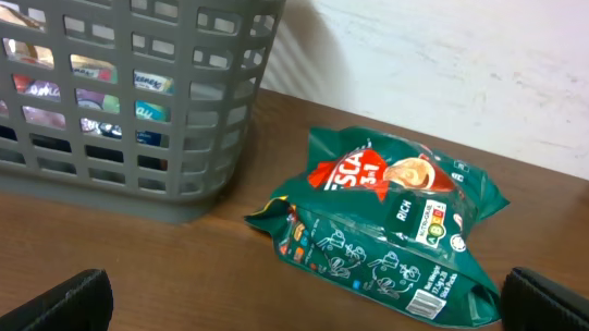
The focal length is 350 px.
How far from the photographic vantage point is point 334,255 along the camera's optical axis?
0.938 feet

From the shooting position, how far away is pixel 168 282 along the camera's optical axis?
0.897 ft

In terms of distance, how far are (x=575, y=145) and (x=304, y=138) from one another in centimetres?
50.3

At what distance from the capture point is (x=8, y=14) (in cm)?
21.6

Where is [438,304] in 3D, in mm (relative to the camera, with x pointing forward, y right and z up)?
(271, 114, -110)

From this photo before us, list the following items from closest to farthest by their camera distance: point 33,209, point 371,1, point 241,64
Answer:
point 241,64 → point 33,209 → point 371,1

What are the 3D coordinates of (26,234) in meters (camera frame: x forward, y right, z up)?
(0.280, -0.207, -0.054)

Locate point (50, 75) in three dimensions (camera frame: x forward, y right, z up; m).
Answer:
(0.232, -0.156, 0.057)

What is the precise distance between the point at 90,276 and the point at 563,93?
0.704m

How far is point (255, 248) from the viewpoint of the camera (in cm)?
32.2

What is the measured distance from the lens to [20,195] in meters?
0.310

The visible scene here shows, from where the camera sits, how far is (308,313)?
0.917 ft

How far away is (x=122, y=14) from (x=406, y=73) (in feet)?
1.558

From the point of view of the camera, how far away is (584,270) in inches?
16.13

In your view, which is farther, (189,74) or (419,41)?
(419,41)

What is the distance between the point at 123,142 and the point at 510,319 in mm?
262

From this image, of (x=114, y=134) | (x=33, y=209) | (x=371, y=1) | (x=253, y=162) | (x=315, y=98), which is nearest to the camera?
(x=114, y=134)

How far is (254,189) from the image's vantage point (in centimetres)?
38.9

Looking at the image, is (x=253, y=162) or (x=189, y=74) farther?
(x=253, y=162)

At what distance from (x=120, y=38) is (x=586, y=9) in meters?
0.620

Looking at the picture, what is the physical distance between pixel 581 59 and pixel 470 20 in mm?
193

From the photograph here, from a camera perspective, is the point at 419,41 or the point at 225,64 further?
the point at 419,41

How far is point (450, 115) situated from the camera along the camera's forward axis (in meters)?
0.608
